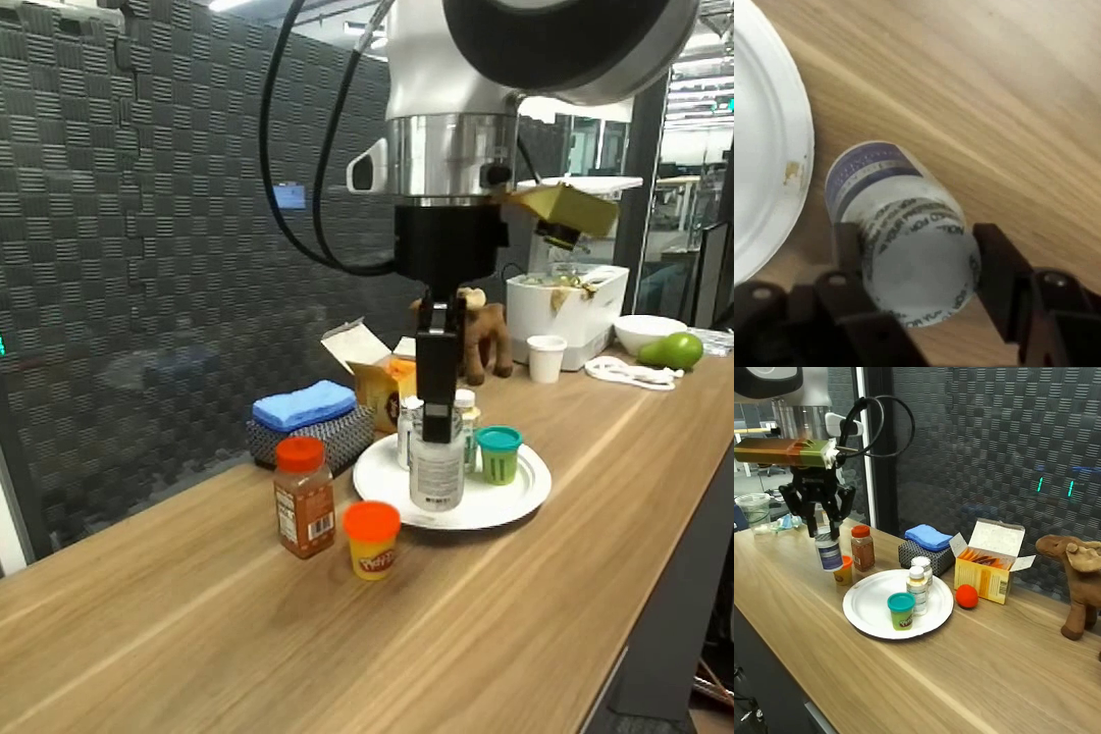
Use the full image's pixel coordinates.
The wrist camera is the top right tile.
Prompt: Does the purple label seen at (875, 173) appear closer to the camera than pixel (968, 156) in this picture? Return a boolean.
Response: True

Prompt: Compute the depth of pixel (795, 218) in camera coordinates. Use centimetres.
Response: Roughly 29.2 centimetres.

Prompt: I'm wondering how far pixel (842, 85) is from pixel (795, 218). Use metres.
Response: My estimate is 0.083 metres.

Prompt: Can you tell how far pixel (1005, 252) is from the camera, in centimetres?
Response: It's roughly 14.9 centimetres from the lens.

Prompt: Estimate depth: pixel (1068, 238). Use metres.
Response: Around 0.354 metres.

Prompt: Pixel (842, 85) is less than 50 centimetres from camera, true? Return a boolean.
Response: True

